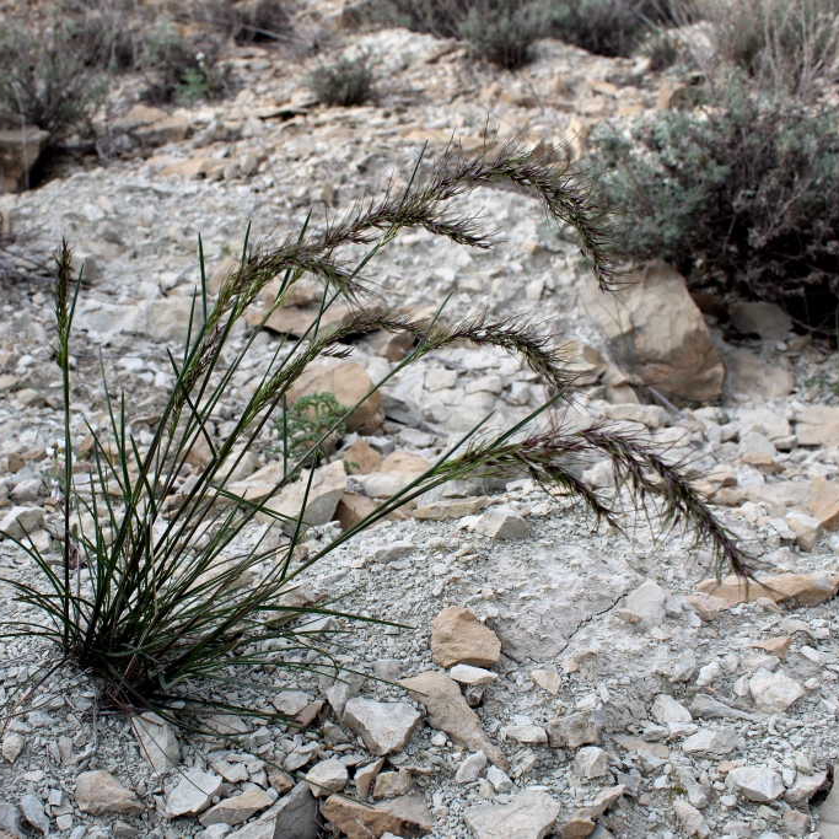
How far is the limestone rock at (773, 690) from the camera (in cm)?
178.5
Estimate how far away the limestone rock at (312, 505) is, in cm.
245.2
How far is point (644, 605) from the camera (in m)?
1.987
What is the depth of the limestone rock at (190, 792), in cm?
160.1
